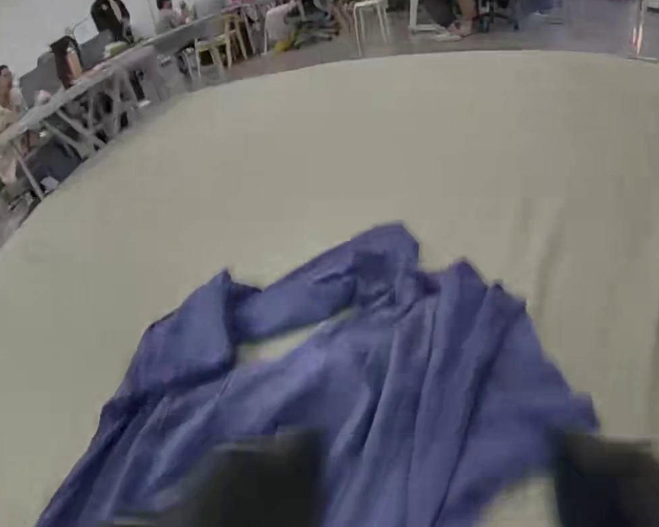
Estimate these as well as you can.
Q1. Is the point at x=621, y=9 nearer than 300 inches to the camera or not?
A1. yes

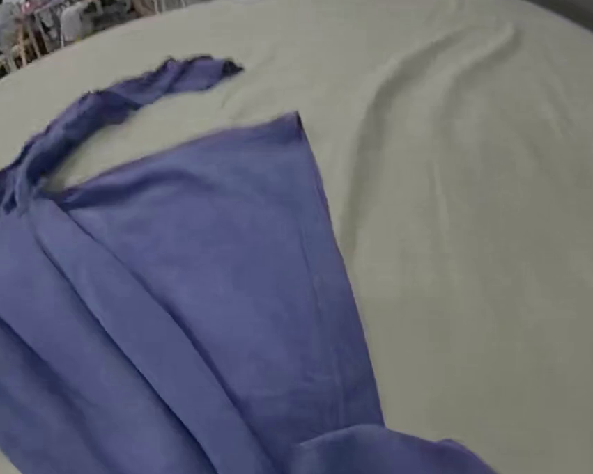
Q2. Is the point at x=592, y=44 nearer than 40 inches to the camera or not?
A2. yes

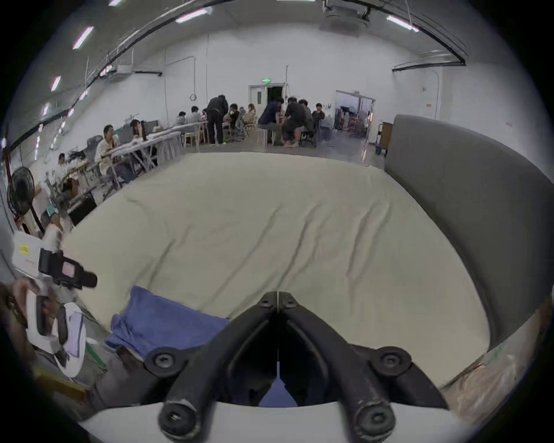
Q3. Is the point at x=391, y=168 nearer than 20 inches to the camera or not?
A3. no

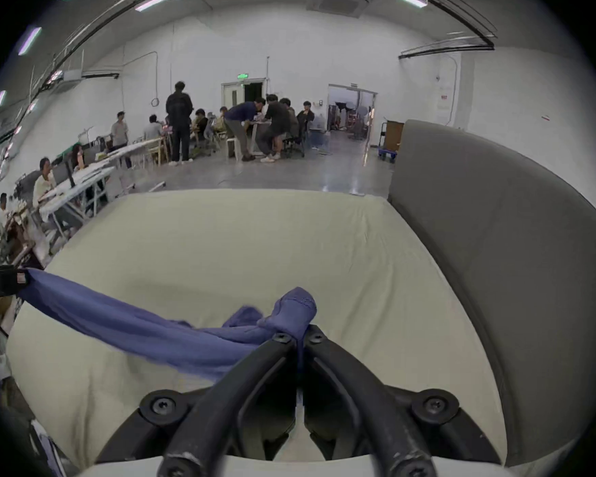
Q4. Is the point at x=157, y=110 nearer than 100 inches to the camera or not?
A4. no

